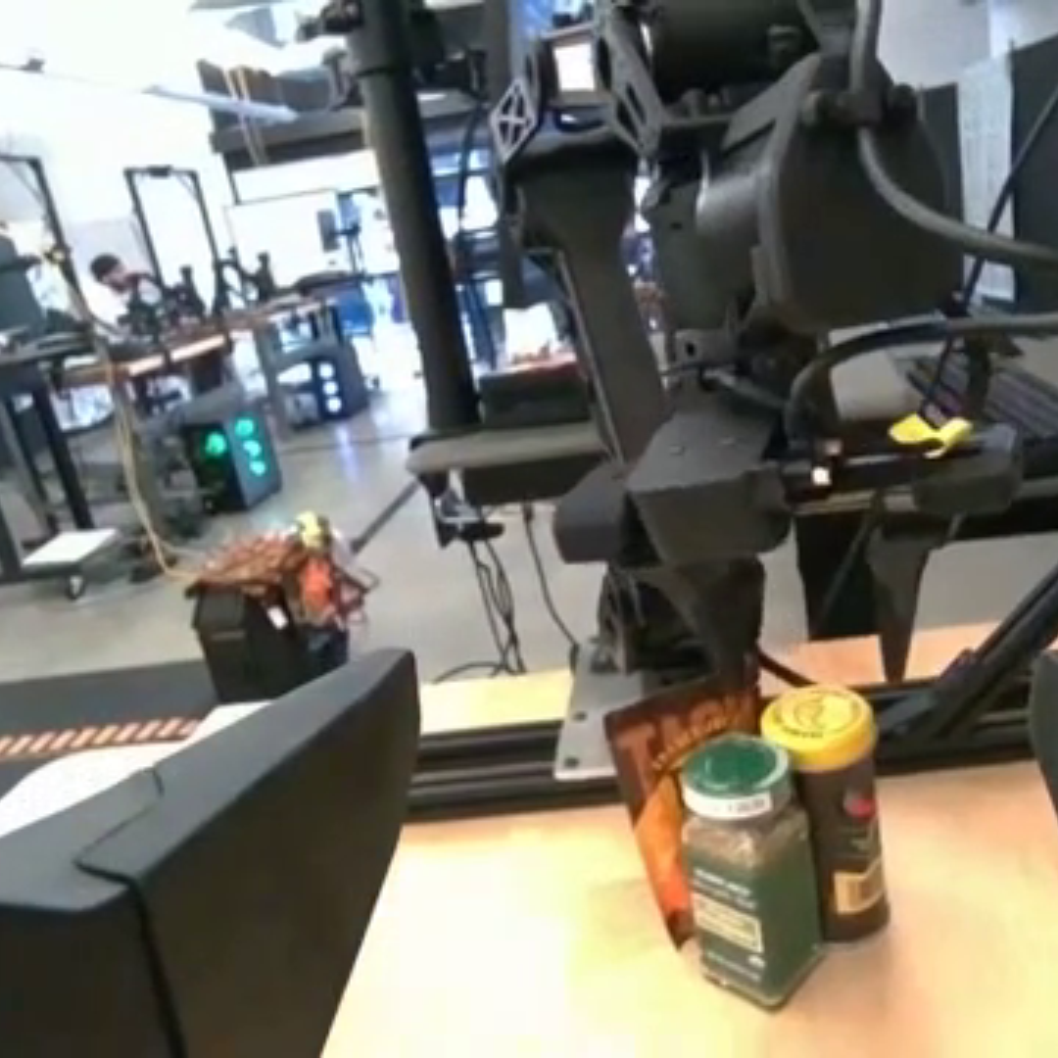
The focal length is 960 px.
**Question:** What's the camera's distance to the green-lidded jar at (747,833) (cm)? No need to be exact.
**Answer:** 38 cm from the camera.

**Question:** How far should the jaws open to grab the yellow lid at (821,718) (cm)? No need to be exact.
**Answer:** Close to 5 cm.

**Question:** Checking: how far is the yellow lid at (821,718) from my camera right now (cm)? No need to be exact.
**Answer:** That's 41 cm.

